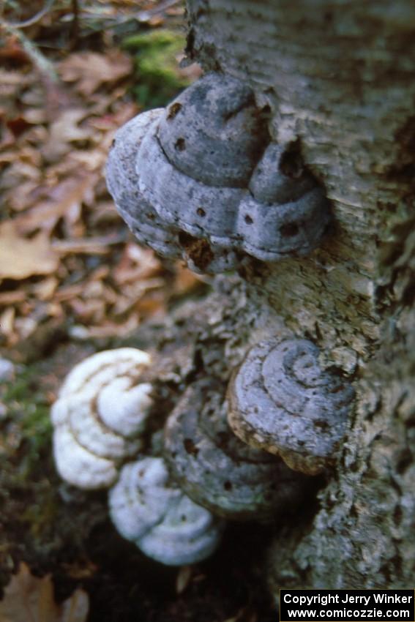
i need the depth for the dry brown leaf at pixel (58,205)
89.7 centimeters.
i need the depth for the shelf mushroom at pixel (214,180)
47.5 centimeters.
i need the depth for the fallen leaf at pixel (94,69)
99.5 centimeters.
